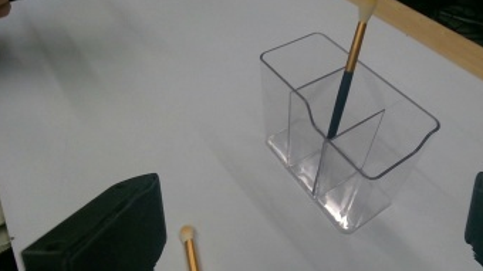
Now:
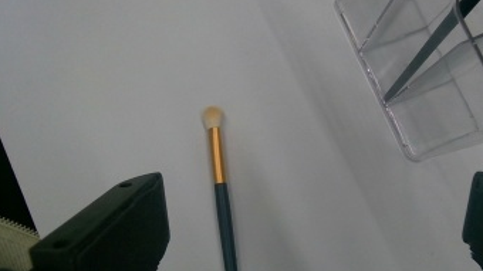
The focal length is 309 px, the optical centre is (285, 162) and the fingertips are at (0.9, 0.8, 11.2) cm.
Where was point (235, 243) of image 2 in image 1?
out of view
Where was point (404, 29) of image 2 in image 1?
[313, 146]
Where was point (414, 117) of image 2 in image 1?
[338, 202]
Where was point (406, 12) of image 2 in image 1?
[307, 133]
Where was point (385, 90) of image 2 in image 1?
[311, 187]
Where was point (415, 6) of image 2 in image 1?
[310, 129]
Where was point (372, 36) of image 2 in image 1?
[291, 155]
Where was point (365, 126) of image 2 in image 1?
[305, 217]
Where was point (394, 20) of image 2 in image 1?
[301, 142]
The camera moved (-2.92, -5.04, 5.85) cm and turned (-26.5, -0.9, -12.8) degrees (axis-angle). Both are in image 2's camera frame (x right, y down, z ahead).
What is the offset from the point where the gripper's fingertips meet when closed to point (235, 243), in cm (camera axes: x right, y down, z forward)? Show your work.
Same point in image 1: out of view, so can't triangulate
Depth by eye ~ 18.5 cm
Right of the camera = (x - centre x) * depth / focal length = (235 - 285) * 18.5 / 309 = -3.0 cm
Down from the camera = (y - centre y) * depth / focal length = (243 - 162) * 18.5 / 309 = 4.8 cm
Offset = (right, down, depth) - fingertips = (-3.0, 4.8, 18.5) - (0.9, 0.8, 11.2) = (-3.9, 4.0, 7.3) cm
Is that point where the fingertips would close? no
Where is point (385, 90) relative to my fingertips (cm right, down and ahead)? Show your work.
Same point in image 1: (311, 187)
Lens distortion: small
With the camera's turn undone = (311, 187) rotated by (26.5, 0.9, 12.8) degrees = (328, 46)
Parallax in x = 328 - 385 = -57 px
Pixels from centre = 328 - 285 = 43 px
Depth = (focal length * move right - pixels from centre * move ahead) / parallax = (309 * (-2.92) - 43 * 5.85) / (-57) = (-902.28 - 251.55) / (-57) = -1153.83 / (-57) = 20.2 cm
Right of the camera = (x - centre x) * depth / focal length = (385 - 285) * 20.2 / 309 = 6.5 cm
Down from the camera = (y - centre y) * depth / focal length = (90 - 162) * 20.2 / 309 = -4.7 cm
Offset = (right, down, depth) - fingertips = (6.5, -4.7, 20.2) - (0.9, 0.8, 11.2) = (5.6, -5.5, 9.0) cm
Is that point where the fingertips would close? no
